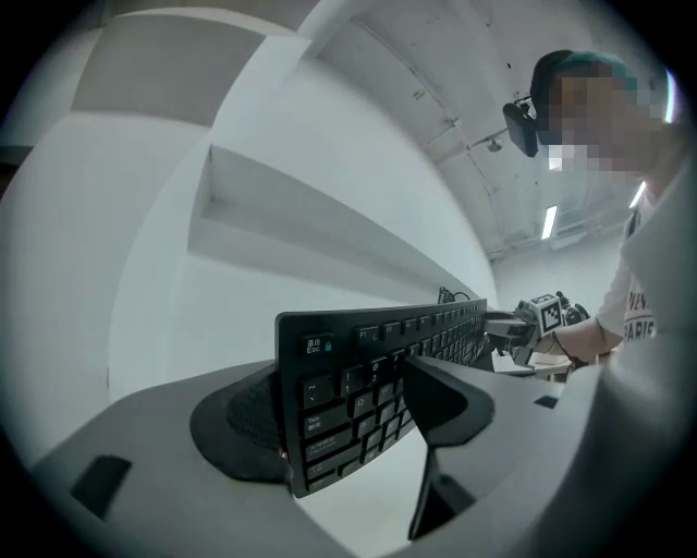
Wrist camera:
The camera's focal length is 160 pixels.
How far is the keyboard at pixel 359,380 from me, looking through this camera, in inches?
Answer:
Depth: 3.6 inches.
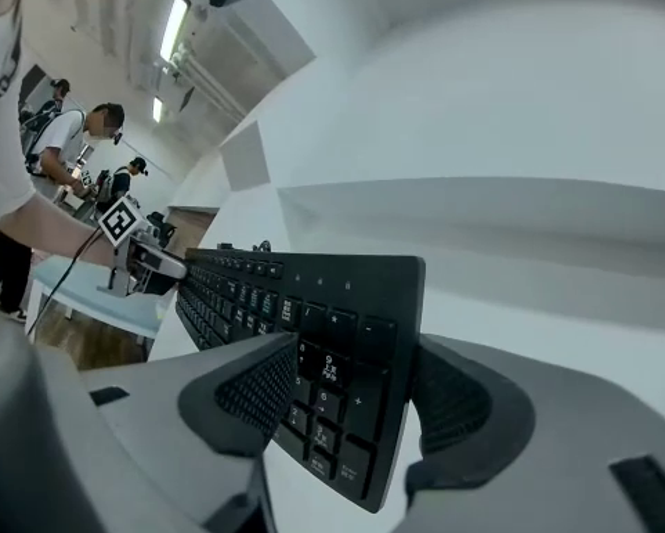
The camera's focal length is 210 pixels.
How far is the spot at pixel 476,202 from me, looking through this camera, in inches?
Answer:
Depth: 12.0 inches.
